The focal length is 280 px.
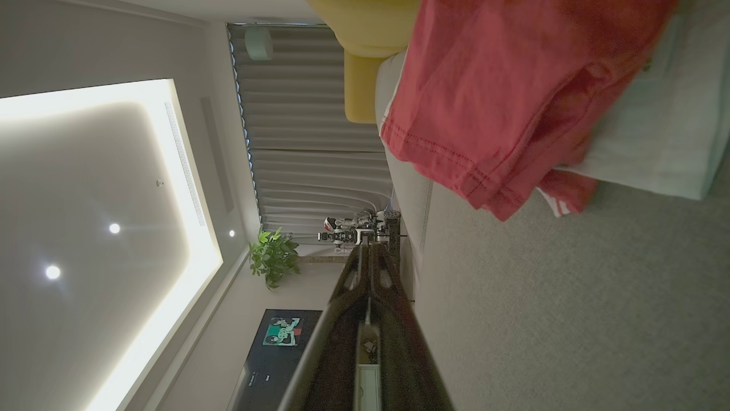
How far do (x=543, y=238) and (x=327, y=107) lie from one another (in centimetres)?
343.8

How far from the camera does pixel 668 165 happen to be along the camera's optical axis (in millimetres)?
113

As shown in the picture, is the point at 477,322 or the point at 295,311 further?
the point at 295,311

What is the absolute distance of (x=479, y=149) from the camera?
165 mm

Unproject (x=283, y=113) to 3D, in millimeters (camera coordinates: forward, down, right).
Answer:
(3415, -1102, -984)

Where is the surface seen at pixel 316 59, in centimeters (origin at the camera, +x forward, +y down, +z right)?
(308.0, -160.0, -52.0)

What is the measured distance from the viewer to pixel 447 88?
172mm

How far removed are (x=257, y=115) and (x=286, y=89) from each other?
49.5 centimetres

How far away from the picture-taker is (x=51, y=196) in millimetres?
1338

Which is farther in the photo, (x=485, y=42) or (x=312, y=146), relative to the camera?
(x=312, y=146)

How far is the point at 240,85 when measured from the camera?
10.666ft

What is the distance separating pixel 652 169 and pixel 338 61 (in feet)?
11.101

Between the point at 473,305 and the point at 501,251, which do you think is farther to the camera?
the point at 473,305

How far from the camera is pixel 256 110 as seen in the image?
133.83 inches

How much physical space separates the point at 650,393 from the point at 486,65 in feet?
0.592

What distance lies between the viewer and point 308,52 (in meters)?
3.050

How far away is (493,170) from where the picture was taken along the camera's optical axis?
156 mm
